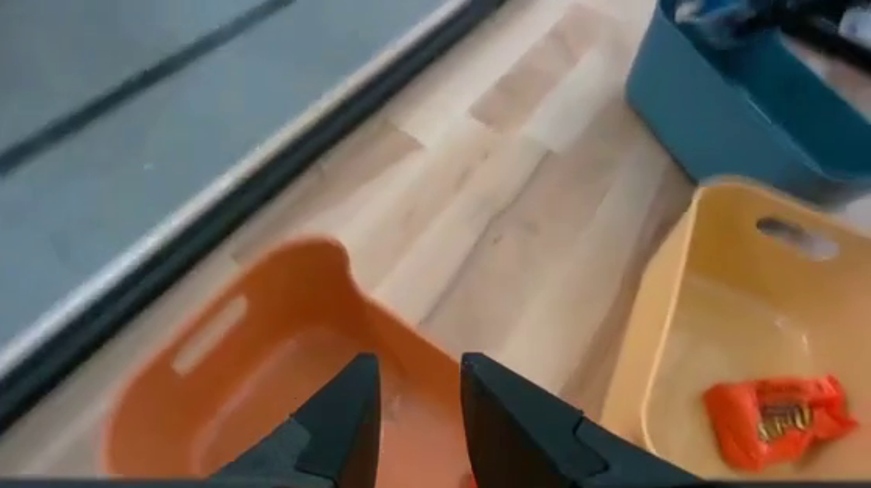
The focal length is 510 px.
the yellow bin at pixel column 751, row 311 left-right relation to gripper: right
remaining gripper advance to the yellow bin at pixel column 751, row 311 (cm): 22
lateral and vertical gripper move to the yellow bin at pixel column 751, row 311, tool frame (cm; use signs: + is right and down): (25, 8)
